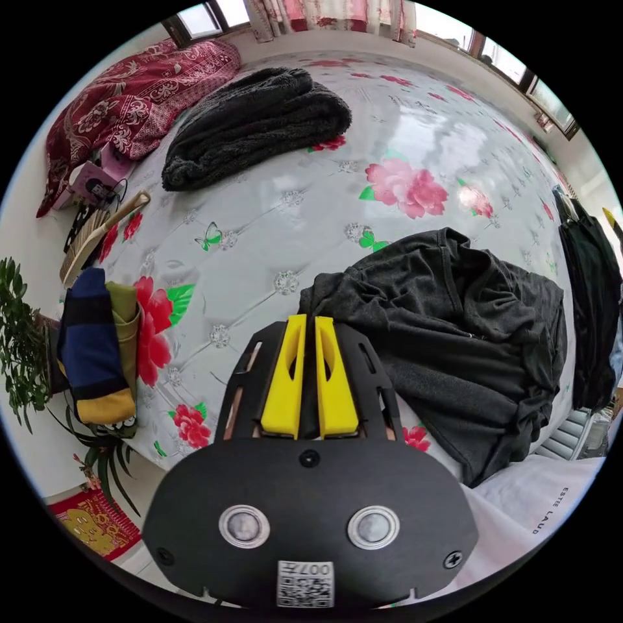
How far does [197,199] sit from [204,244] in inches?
4.94

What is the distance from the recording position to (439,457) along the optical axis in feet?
0.677

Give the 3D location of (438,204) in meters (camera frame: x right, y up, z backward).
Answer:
(0.225, 0.202, -0.244)

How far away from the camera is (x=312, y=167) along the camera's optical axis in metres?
0.269

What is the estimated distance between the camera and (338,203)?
0.257 m

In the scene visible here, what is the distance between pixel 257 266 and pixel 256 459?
9.91 inches

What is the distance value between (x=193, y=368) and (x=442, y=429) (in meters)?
0.410

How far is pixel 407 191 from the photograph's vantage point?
0.823ft

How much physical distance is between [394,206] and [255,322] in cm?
28.7

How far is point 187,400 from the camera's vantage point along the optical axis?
24.9 cm

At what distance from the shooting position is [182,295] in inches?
10.33

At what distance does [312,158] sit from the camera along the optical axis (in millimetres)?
271

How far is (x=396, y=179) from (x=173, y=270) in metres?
0.437

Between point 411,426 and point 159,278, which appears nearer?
point 411,426

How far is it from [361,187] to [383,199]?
44 mm

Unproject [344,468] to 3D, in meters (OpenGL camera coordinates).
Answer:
(0.009, -0.046, -0.043)

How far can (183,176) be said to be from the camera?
0.746 ft

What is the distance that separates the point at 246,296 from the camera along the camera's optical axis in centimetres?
25.4

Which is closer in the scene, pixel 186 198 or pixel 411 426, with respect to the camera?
pixel 411 426

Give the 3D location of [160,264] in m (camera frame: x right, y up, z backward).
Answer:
(-0.299, 0.102, -0.273)
